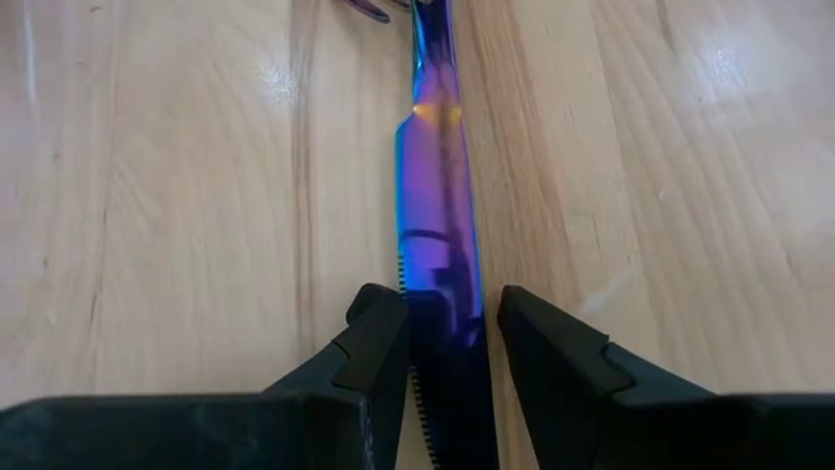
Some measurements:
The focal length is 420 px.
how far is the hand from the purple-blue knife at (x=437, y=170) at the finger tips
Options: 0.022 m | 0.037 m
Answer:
0.037 m
